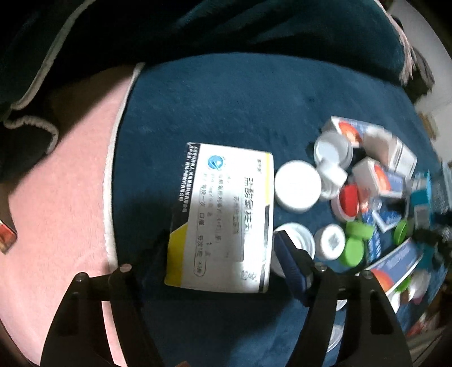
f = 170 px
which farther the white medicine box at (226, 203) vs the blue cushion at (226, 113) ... blue cushion
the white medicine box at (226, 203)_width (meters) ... 0.059
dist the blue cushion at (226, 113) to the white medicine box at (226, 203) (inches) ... 4.0
